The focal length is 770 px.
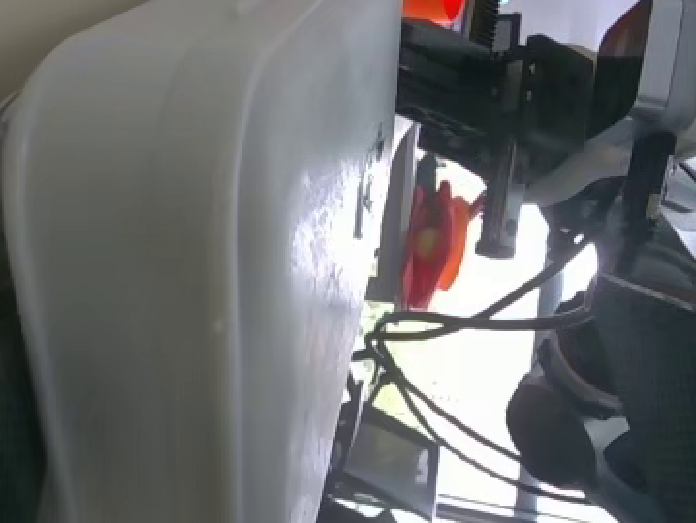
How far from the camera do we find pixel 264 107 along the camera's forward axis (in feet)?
0.21

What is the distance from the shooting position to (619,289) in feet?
0.33

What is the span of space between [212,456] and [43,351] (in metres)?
0.02

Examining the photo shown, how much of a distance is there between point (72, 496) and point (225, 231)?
36 mm

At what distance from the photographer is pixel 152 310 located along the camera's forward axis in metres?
0.07

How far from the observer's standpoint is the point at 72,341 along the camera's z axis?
6.7 centimetres

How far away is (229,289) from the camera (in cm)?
6.4

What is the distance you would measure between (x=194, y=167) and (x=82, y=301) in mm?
16

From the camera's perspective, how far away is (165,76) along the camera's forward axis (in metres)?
0.06

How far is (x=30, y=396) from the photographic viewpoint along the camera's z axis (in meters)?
0.07

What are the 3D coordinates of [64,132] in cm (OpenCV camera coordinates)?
(-2.4, -1.1, 6.1)

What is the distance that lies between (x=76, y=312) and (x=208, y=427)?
0.02m

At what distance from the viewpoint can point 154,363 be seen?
0.07m

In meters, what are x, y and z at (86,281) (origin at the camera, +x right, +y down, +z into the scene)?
(-0.023, 0.002, 0.065)

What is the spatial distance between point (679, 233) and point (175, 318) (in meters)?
0.32

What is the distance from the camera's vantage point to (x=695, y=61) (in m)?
0.28

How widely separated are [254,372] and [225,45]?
3.0cm

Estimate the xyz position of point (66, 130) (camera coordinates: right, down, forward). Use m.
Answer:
(-0.023, -0.011, 0.061)
